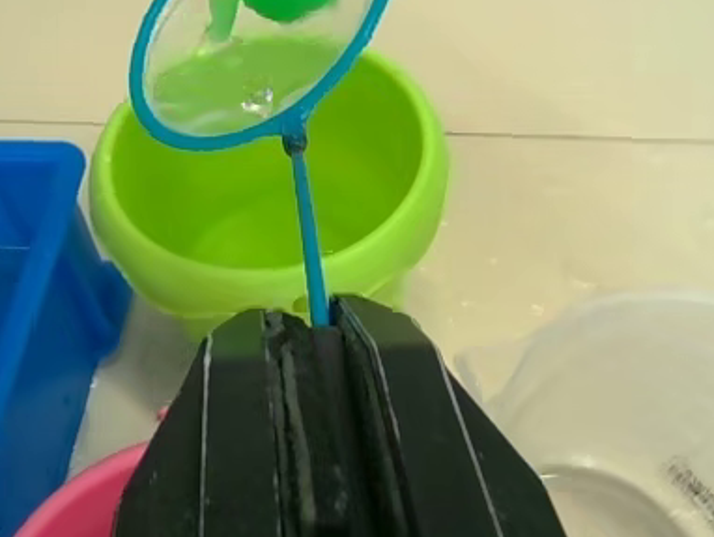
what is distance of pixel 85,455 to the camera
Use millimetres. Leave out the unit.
264
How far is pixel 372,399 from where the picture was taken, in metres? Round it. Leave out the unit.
0.07
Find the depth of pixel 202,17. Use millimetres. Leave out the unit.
191
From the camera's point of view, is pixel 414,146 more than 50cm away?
No
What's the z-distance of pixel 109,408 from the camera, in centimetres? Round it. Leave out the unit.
27
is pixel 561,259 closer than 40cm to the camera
Yes
